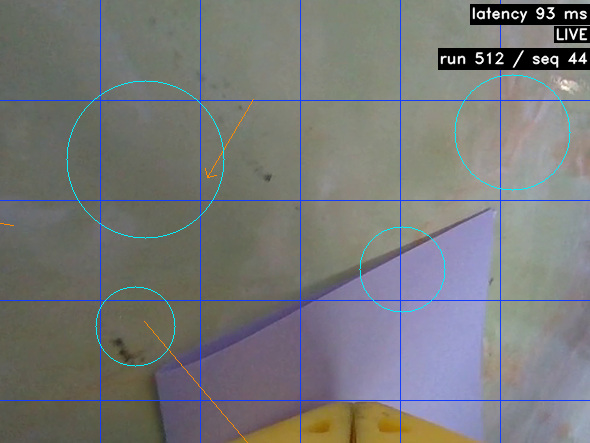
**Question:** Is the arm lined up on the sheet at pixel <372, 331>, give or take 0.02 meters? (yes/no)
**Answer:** Yes

